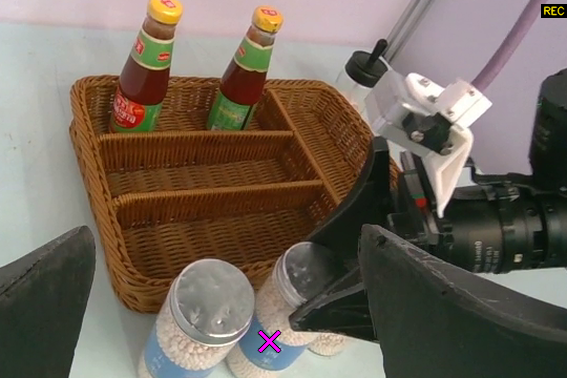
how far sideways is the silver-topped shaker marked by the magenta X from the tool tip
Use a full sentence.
Measured left/right from the fingertips, the silver-topped shaker marked by the magenta X sits 3.2 cm to the right.
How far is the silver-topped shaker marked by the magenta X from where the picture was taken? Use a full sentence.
The silver-topped shaker marked by the magenta X has a depth from the camera of 35.9 cm.
